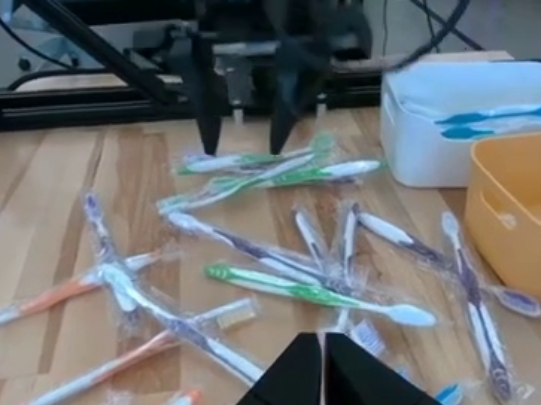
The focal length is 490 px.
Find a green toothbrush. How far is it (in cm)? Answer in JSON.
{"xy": [410, 314], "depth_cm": 34.7}
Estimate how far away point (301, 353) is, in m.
0.093
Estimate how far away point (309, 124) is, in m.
0.605
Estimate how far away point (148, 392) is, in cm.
32.1
